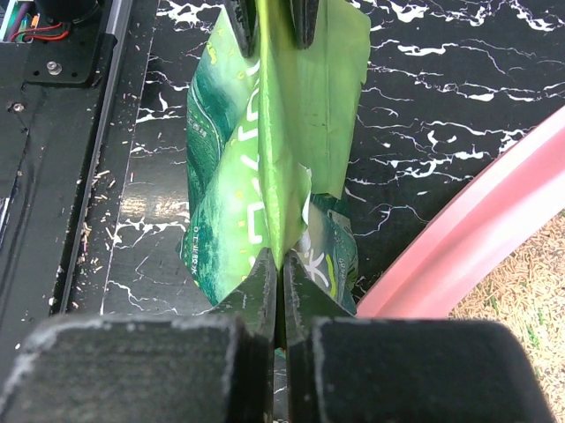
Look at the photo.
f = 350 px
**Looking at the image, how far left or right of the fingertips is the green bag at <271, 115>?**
left: 0.004 meters

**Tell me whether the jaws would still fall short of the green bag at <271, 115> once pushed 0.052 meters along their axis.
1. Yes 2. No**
2.

